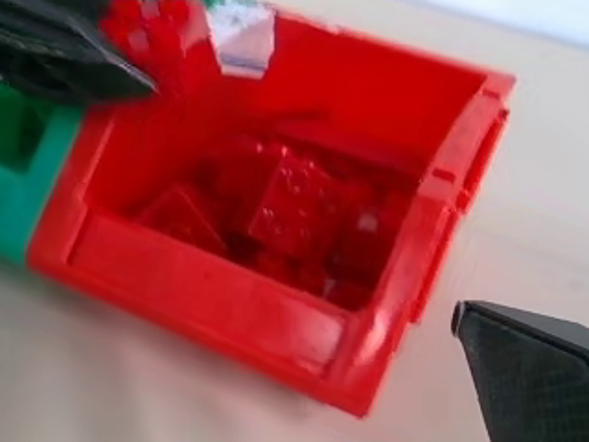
The distance between the lens and the spot at (488, 371) is 99 mm.
The spot at (111, 28) lies at roughly 227 mm from the camera.
In camera coordinates, the spot at (0, 295) has a depth of 252 mm.
The photo places the spot at (400, 269) at a depth of 224 mm.
The distance between the camera and the spot at (81, 365) comes out to 232 mm.
The photo places the spot at (162, 157) at a depth of 282 mm.
The photo places the spot at (105, 255) at a depth of 240 mm.
